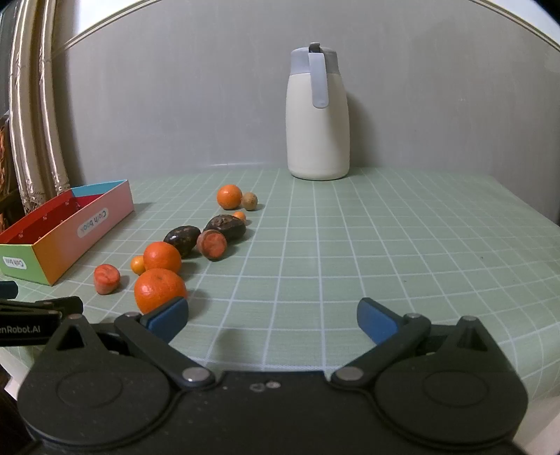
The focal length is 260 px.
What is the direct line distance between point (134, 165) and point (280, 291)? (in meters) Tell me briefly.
Looks like 0.685 m.

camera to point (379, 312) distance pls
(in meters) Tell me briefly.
Roughly 0.106 m from the viewpoint.

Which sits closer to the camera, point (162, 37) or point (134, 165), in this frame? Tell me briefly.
Point (162, 37) is closer.

